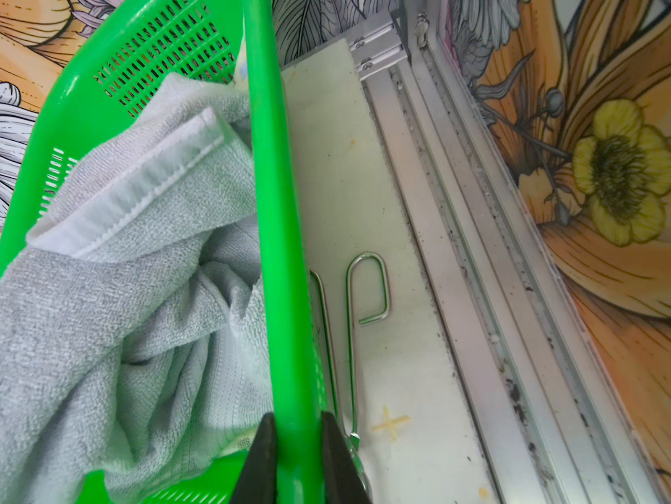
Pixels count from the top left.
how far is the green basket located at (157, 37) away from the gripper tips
Straight-line range from the fingertips to the green basket: 0.306 metres.
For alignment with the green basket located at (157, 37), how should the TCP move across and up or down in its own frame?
Aligning the claw with the green basket located at (157, 37) in the gripper's frame takes 0.120 metres to the left and 0.144 metres up.
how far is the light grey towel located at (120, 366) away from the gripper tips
Straight-line range from the fingertips to the light grey towel: 0.102 metres.
